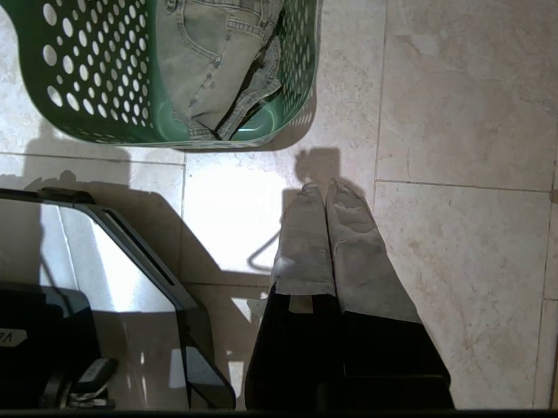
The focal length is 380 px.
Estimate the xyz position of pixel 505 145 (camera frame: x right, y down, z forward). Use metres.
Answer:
(0.419, -0.118, 0.669)

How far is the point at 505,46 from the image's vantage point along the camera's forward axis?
2.158ft

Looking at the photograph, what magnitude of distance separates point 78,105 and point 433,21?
0.596 metres

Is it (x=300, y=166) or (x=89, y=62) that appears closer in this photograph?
(x=89, y=62)

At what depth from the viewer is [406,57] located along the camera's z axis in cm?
65.7

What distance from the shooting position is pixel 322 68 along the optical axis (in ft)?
2.155

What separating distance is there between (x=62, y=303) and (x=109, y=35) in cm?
34.7

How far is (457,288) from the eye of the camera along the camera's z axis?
68.3 centimetres

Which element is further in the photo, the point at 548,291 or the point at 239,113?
the point at 548,291

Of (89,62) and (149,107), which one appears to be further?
(149,107)

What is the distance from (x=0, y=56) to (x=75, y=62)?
0.347m

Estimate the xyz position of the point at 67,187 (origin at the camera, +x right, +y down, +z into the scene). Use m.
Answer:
(-0.369, -0.037, 0.660)

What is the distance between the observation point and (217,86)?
1.798ft

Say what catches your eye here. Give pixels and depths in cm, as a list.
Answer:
- denim (210,57): 56.1 cm
- basket (93,69): 45.8 cm

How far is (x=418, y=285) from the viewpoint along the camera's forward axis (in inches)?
26.80

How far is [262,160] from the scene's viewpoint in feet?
2.172

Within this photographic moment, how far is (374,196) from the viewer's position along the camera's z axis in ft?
2.211

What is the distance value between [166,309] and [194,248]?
246 mm
